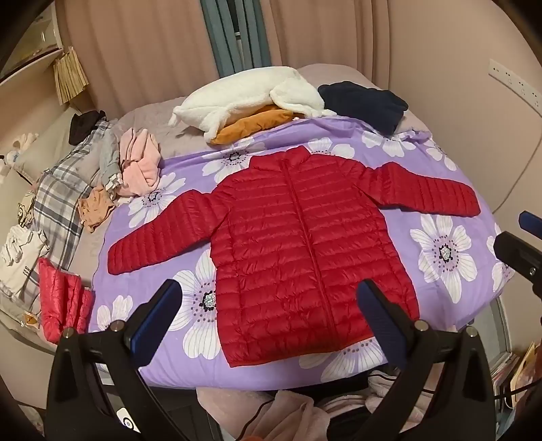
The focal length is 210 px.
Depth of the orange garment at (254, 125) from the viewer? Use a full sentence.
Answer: The orange garment at (254, 125) is at a depth of 652 mm.
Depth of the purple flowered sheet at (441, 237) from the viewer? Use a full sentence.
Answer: The purple flowered sheet at (441, 237) is at a depth of 401 mm.
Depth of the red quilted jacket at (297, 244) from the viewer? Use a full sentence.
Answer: The red quilted jacket at (297, 244) is at a depth of 435 mm.
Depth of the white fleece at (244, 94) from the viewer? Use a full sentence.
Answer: The white fleece at (244, 94) is at a depth of 617 mm.
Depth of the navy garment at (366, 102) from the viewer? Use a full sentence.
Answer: The navy garment at (366, 102) is at a depth of 612 mm.
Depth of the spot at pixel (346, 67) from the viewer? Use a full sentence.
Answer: The spot at pixel (346, 67) is at a depth of 1027 mm.
